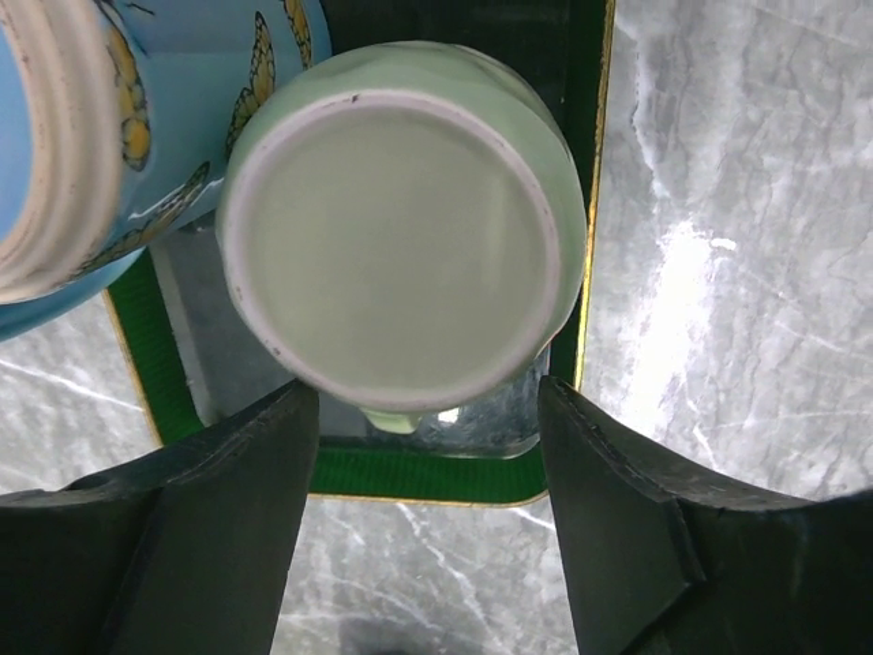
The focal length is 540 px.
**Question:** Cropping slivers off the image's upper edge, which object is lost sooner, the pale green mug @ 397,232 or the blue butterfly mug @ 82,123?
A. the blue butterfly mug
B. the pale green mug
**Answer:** A. the blue butterfly mug

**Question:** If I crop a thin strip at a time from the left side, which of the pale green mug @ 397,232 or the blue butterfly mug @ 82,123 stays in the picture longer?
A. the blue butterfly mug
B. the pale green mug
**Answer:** B. the pale green mug

